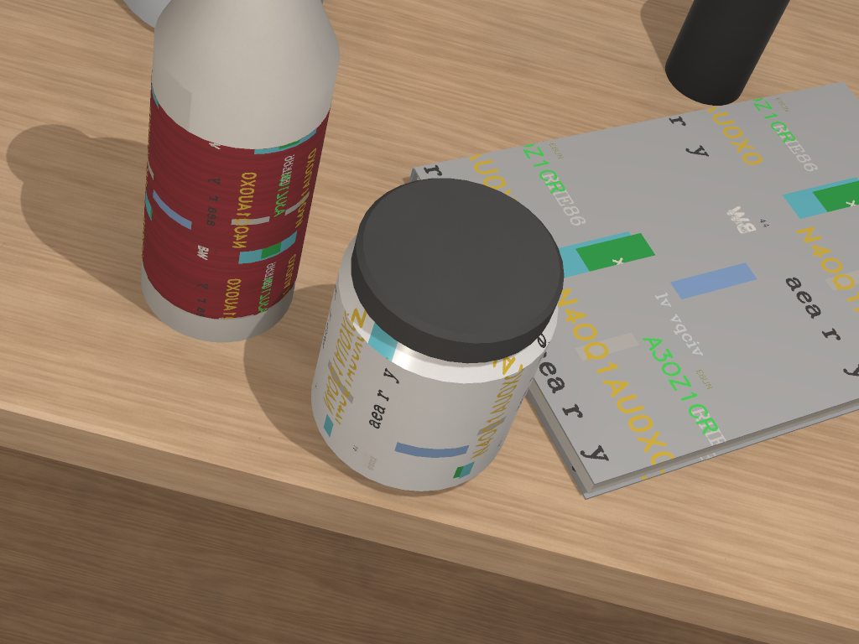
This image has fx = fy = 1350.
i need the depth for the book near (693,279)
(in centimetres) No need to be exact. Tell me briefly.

57 cm or so.

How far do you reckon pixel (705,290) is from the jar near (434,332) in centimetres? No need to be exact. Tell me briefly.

Looks like 19 cm.

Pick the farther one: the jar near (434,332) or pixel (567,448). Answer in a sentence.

Pixel (567,448) lies farther out.

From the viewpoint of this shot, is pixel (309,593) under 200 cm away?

yes

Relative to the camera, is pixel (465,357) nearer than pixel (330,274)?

yes

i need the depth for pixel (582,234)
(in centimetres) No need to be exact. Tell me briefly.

58 cm, roughly.

